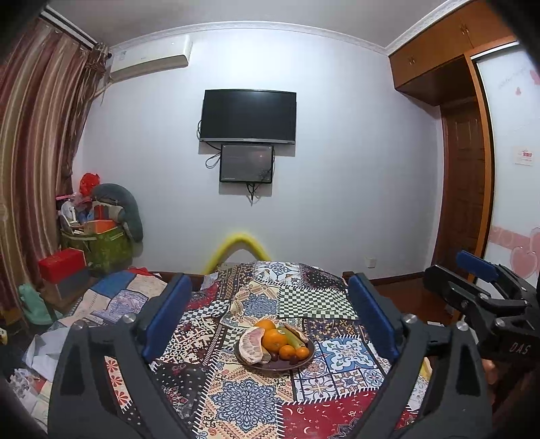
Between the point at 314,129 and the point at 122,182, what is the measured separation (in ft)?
5.657

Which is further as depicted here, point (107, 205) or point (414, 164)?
point (414, 164)

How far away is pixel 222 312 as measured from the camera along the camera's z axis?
569mm

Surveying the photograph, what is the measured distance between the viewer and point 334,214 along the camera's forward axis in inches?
67.45

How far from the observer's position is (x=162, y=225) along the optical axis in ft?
5.191

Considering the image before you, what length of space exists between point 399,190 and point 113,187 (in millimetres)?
2579

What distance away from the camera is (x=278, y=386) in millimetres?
319

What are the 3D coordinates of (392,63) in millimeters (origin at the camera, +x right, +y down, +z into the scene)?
(1278, -1612, 1439)

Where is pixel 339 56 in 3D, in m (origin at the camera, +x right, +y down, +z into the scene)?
(0.653, -1.529, 1.450)

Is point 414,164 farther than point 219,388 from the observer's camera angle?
Yes

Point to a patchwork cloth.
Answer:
[243,398]

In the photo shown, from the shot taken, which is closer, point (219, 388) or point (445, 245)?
point (219, 388)

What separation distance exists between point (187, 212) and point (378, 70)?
2289 mm

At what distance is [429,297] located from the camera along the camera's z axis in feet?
5.055

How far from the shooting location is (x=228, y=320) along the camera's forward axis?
56.6cm

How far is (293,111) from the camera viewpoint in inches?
57.62

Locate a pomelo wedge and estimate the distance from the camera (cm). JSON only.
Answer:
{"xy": [251, 344], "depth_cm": 39.9}

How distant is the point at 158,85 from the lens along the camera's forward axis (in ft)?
4.476

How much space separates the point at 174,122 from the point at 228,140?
0.520 m
